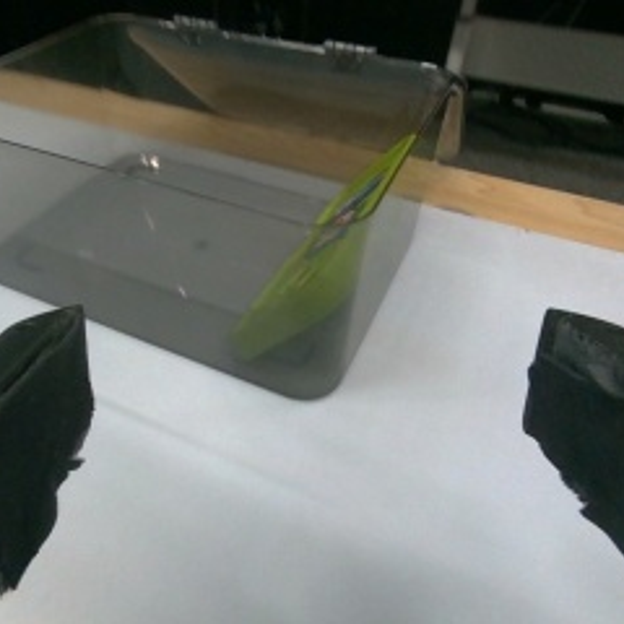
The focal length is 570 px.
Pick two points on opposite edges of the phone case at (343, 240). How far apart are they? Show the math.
True size ~ 10.7 cm
Endpoints: (255, 358), (407, 157)
Apparent size = sqrt((407 - 255)**2 + (358 - 157)**2) = 252 px
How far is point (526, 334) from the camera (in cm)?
29.1
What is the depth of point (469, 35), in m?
1.466
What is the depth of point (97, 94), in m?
0.380
